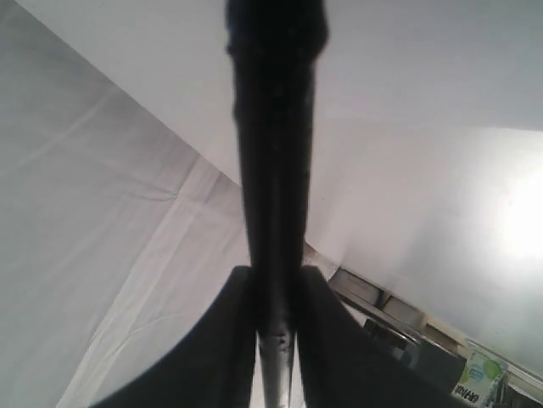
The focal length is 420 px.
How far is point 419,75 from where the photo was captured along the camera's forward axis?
0.11 meters

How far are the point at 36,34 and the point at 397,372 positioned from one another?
1.326 ft

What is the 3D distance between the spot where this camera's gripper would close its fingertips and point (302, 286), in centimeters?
2.0

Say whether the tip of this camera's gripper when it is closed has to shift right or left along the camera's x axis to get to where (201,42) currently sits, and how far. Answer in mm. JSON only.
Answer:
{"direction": "left", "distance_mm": 30}

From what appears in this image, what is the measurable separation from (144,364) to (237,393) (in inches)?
26.29

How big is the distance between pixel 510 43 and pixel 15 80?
391mm

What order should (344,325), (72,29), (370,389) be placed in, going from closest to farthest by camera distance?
(370,389)
(344,325)
(72,29)

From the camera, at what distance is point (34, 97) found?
38.2 centimetres

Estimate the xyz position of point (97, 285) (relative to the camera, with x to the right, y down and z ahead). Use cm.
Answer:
(-21.6, 12.5, 52.3)

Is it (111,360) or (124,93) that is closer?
(124,93)

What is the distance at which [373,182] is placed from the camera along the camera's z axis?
0.22m

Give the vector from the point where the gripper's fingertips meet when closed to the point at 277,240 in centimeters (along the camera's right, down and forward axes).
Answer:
(0.0, -1.8, -1.7)

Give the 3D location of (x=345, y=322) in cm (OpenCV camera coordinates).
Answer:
(1.5, 2.8, 8.6)

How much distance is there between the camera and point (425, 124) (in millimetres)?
133

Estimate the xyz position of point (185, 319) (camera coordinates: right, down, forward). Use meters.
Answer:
(-0.144, 0.227, 0.708)

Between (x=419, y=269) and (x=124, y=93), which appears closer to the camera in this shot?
(x=419, y=269)

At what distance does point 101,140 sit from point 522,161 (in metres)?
0.42

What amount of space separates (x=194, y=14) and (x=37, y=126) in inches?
12.10

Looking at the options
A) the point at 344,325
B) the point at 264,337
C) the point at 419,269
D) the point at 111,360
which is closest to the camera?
the point at 344,325

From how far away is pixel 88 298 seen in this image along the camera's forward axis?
1.708 ft

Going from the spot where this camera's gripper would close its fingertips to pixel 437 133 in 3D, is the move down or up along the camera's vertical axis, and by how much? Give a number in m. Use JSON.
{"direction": "up", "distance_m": 0.048}

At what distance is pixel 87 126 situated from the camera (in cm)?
43.6

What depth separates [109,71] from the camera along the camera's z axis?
1.101 feet

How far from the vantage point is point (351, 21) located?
107 millimetres

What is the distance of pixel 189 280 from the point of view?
2.220 ft

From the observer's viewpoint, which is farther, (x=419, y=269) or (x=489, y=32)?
(x=419, y=269)

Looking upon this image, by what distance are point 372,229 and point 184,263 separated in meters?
0.39
